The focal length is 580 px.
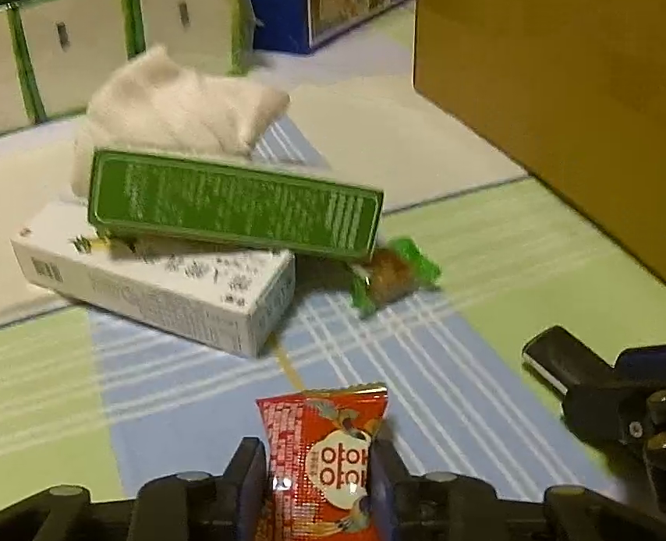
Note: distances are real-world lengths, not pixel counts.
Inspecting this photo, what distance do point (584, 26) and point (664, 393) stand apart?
0.617ft

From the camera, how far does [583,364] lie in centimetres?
19.3

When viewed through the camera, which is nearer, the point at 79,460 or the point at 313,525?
the point at 313,525

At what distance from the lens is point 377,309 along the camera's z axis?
240 millimetres

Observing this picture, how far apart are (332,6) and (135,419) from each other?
42.1 cm

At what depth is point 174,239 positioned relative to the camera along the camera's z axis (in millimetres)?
233

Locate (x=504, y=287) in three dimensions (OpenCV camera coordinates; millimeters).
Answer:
(76, 7, 251)

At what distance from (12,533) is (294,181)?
0.549 ft

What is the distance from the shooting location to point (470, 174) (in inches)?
12.89

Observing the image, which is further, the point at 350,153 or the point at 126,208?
the point at 350,153

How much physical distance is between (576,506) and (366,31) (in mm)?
530

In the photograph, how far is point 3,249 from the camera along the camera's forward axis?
273 millimetres

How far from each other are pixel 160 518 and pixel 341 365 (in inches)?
5.29

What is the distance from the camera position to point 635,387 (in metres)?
0.155

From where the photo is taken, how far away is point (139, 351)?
0.221 metres

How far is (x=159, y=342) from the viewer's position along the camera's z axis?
0.225m

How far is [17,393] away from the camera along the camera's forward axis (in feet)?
0.661

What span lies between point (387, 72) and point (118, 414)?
35.0 cm

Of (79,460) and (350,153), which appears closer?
(79,460)

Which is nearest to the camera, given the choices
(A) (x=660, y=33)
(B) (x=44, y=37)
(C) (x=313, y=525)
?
(C) (x=313, y=525)

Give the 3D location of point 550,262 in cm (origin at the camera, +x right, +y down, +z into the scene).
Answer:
(10.4, -0.5, 26.6)

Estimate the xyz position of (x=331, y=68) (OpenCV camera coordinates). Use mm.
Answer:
(-1, -164, 455)

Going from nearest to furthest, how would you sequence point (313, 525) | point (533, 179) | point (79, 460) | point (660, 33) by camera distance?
point (313, 525) < point (79, 460) < point (660, 33) < point (533, 179)
